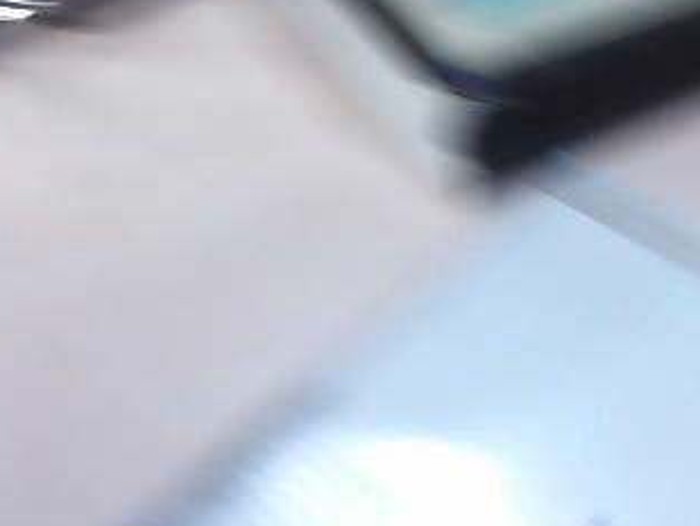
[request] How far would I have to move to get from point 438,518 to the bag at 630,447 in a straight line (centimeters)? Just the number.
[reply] 7.5
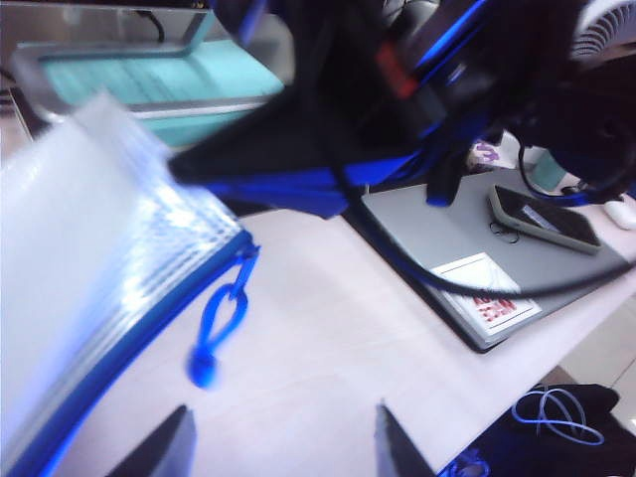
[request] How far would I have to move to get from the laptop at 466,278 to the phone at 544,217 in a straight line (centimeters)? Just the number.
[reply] 21.0
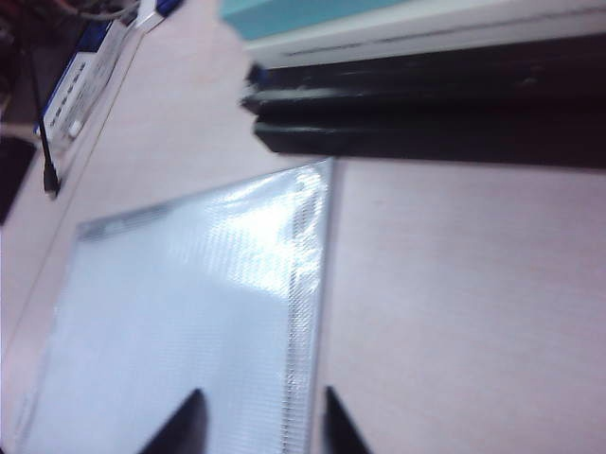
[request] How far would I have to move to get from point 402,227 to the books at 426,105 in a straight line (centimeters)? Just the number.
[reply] 6.6
